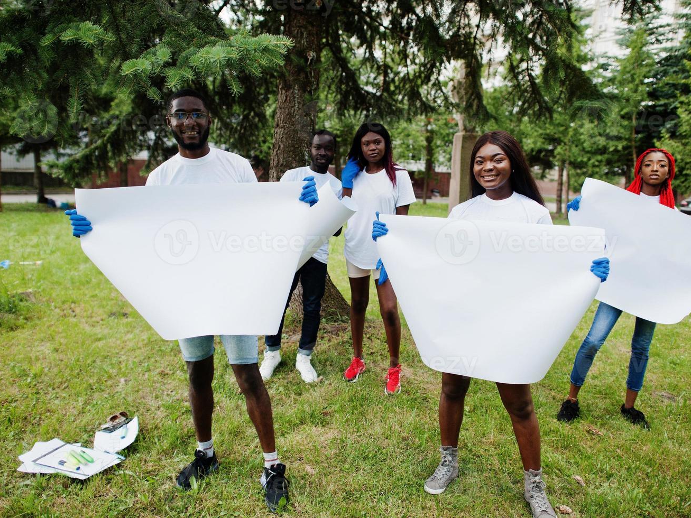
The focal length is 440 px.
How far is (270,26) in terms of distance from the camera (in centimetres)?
468

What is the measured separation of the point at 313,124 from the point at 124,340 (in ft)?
9.64

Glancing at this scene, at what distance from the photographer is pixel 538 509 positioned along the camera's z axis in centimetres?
219

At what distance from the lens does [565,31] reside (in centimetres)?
358

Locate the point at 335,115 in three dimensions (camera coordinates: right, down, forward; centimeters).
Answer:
(-13, -200, 613)

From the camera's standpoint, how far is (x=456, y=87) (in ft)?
17.7

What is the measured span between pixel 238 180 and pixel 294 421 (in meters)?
1.67

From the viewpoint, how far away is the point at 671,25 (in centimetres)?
1711

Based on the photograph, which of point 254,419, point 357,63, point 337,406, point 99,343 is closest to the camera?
point 254,419

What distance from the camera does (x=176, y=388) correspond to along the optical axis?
359 centimetres

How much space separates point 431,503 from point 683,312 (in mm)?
2035

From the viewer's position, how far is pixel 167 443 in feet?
9.22

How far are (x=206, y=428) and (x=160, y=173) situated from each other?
1.46 m

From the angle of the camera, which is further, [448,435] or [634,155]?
[634,155]

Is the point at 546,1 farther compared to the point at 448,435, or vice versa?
the point at 546,1

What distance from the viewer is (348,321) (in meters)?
4.84

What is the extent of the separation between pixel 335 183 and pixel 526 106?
2.88 m

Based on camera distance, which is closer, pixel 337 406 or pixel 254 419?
pixel 254 419

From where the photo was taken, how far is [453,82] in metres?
6.53

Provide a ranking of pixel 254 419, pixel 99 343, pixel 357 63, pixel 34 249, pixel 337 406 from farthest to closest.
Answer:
pixel 34 249
pixel 357 63
pixel 99 343
pixel 337 406
pixel 254 419

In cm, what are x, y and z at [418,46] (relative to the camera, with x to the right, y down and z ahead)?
(79, -230, 474)

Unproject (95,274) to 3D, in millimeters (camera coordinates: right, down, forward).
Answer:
(-3950, 248, 7053)

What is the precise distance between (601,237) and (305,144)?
3.09 metres
